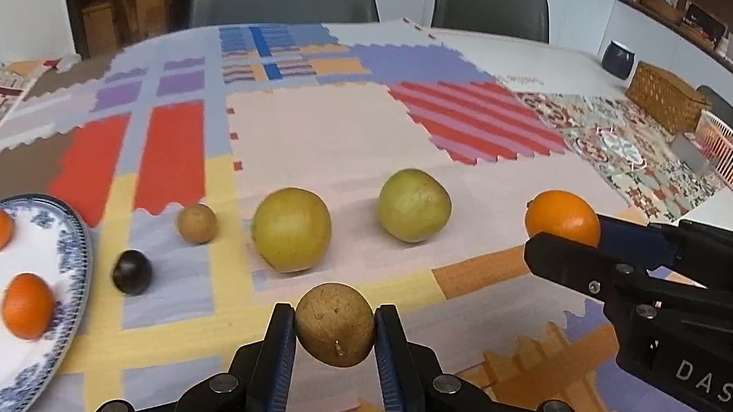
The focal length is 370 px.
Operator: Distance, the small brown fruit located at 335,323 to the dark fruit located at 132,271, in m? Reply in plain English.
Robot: The Euclidean distance from the small brown fruit located at 335,323 to the dark fruit located at 132,271 measures 0.150 meters.
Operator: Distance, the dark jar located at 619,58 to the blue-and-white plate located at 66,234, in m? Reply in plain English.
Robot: The Euclidean distance from the dark jar located at 619,58 to the blue-and-white plate located at 66,234 measures 1.129 meters.
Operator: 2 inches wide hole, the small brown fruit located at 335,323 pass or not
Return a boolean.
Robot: True
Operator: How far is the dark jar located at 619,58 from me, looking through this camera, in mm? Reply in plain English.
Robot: The dark jar located at 619,58 is at a depth of 674 millimeters.
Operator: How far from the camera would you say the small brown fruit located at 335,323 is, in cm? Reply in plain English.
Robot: In this image, the depth of the small brown fruit located at 335,323 is roughly 10.7 centimeters.
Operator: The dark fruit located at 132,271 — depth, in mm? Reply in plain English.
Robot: The estimated depth of the dark fruit located at 132,271 from the camera is 196 millimeters.
